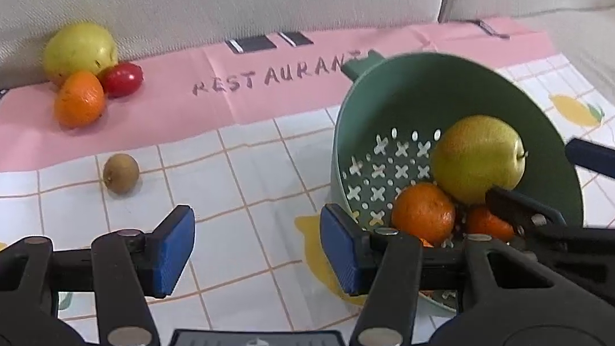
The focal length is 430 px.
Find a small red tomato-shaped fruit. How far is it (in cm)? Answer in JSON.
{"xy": [123, 78], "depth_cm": 35.0}
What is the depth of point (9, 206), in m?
0.273
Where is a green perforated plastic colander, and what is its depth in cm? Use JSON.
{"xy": [455, 96], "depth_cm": 32.3}
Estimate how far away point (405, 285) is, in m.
0.077
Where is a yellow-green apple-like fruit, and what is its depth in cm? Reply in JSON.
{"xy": [79, 49], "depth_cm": 33.8}
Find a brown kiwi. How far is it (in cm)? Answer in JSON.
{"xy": [122, 173], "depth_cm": 28.6}
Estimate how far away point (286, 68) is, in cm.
39.3
